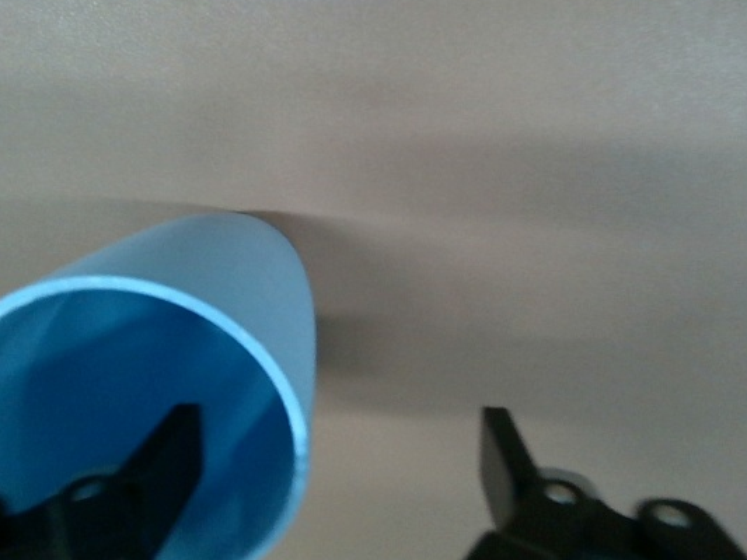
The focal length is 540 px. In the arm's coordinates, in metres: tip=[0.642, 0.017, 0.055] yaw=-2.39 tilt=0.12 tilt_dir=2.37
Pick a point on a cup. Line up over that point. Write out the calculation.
Cup: at (142, 366)
Going straight down, the gripper lands at: (353, 339)
Offset right in the picture ≈ -0.068 m
Offset up in the picture ≈ 0.011 m (measured parallel to the ground, though from here the point appears below the landing spot)
Picture right, in the arm's axes = (cos(yaw), sin(yaw)) = (cos(-2.39), sin(-2.39)) = (-0.731, -0.683)
Picture up, in the arm's axes = (-sin(yaw), cos(yaw)) = (0.683, -0.731)
Move = offset right × picture right + offset up × picture up = -0.068 × (-0.731, -0.683) + 0.011 × (0.683, -0.731) = (0.057, 0.038) m
New position = tip + move = (0.642, 0.017) + (0.057, 0.038) = (0.699, 0.055) m
Distance to move = √(0.057² + 0.038²) = 0.069 m
Lined up already (within 0.02 m)? 0.069 ≥ 0.02, so no
